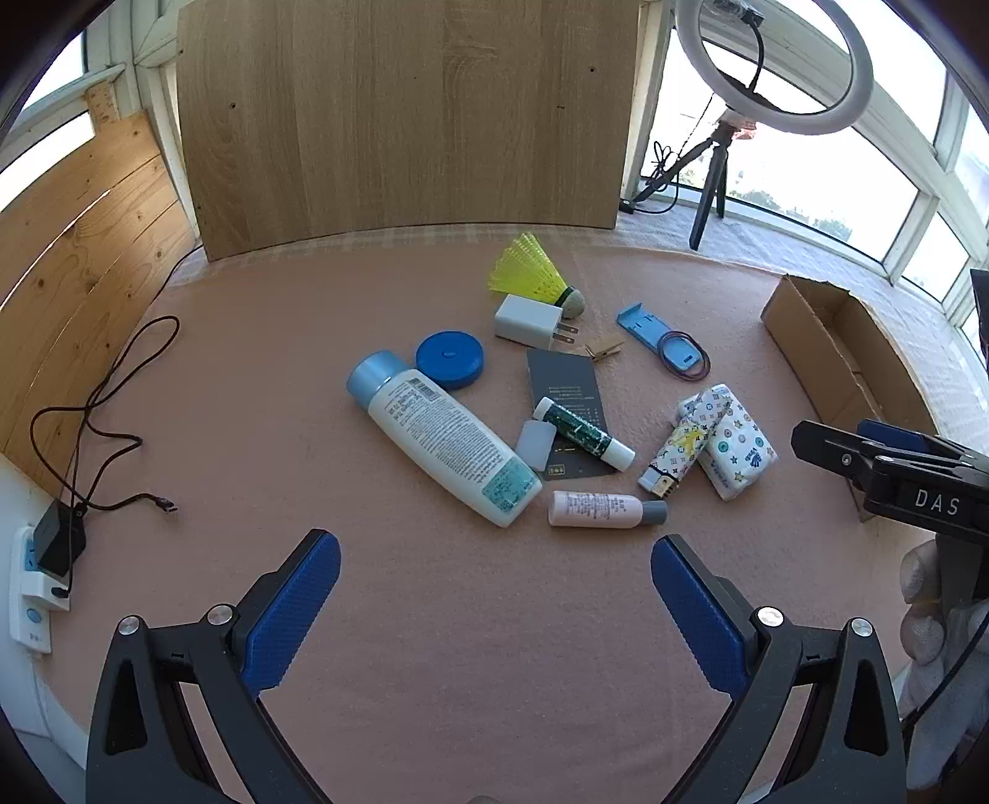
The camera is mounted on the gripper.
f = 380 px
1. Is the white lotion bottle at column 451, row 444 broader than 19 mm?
Yes
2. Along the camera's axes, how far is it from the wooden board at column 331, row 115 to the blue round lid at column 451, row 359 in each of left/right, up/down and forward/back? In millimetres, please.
Right 148 mm; down 289 mm; back 18 mm
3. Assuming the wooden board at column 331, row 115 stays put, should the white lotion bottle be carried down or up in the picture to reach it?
Up
